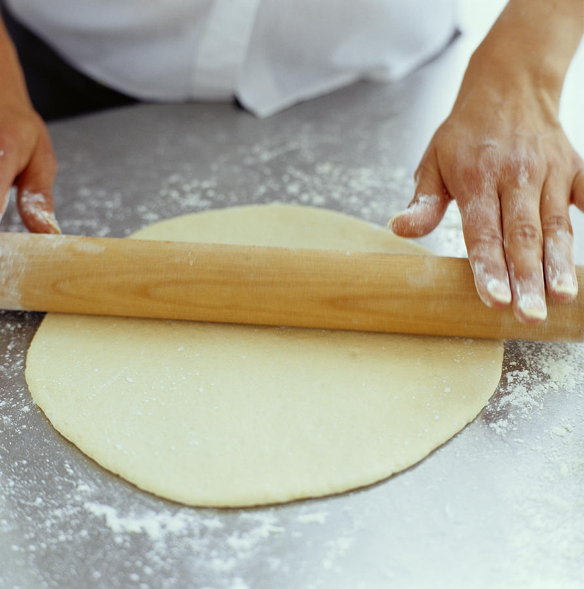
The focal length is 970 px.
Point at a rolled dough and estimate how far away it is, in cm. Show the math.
Position in the image: (255, 385)
Endpoints: (33, 388), (497, 381)
Size in pixels = sqrt((497 - 33)**2 + (388 - 381)**2) = 464 px
True size ~ 27.0 cm
Depth = focal length * true size / size in pixels = 970 * 27.0 / 464 = 56.4 cm
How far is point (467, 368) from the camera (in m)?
0.580
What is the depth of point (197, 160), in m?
0.826
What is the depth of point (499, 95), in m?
0.651
